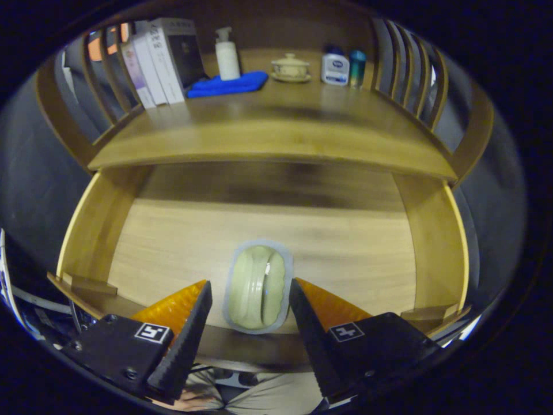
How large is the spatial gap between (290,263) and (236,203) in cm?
12.9

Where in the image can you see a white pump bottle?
(227, 55)

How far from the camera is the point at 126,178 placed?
0.809ft

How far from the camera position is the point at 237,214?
0.263 m

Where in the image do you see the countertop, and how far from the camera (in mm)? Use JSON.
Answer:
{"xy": [276, 129], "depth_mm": 186}

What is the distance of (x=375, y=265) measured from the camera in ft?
0.721

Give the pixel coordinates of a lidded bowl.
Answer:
[290, 67]

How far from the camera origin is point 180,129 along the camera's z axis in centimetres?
19.7

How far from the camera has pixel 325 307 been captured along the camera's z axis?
9.6cm

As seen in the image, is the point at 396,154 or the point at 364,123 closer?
the point at 396,154

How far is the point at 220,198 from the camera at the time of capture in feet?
0.914

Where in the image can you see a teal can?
(356, 66)

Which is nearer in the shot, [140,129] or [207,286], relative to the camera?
[207,286]

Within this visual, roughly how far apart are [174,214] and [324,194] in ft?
0.785

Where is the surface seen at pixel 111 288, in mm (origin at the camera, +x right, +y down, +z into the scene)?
(-248, 146, 169)

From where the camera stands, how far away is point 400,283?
0.202 metres

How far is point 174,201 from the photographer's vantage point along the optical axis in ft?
0.901

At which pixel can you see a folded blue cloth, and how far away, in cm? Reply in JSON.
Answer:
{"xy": [227, 85], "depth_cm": 26.0}

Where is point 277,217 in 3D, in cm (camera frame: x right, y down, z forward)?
(0.1, 1.5, 26.3)

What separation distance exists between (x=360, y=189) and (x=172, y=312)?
31.5cm

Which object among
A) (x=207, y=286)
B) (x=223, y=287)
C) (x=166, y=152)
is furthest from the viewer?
(x=223, y=287)

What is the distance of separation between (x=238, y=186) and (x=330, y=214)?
5.95 inches

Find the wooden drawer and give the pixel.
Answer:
[93,230]
